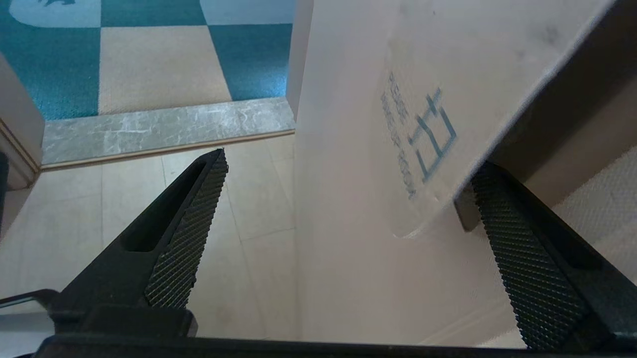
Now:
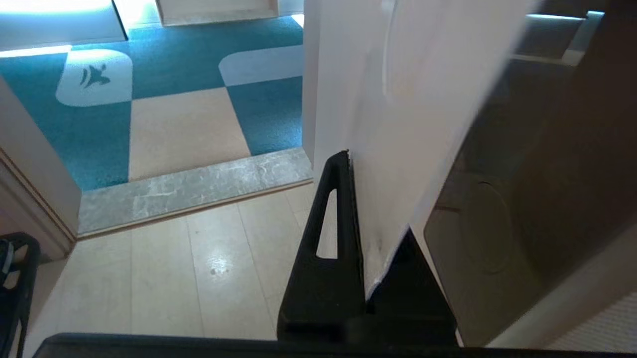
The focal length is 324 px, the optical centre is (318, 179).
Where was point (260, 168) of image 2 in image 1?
[240, 114]
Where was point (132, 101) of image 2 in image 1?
[101, 28]
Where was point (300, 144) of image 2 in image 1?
[283, 94]
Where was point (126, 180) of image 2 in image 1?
[96, 113]
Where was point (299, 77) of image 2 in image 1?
[288, 25]
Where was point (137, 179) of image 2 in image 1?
[107, 113]
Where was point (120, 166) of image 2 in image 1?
[89, 98]
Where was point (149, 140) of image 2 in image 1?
[121, 73]
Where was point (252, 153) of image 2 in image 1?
[233, 98]
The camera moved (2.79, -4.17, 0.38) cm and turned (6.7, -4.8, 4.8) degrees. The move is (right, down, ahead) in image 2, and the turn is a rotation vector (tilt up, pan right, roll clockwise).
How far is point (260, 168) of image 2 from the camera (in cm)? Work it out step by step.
Match in image 1: (240, 114)
Lens distortion: small
Corrected for the turn = (240, 114) rotated by (-6.7, 4.8, -4.8) degrees = (266, 159)
Parallax in y = 159 - 168 = -9 px, too small to triangulate
Depth ≈ 141.0 cm
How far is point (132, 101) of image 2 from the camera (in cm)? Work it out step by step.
Match in image 1: (101, 28)
Lens distortion: small
Corrected for the turn = (101, 28) rotated by (-6.7, 4.8, -4.8) degrees = (137, 94)
Parallax in y = 94 - 101 = -7 px, too small to triangulate
Depth ≈ 174.9 cm
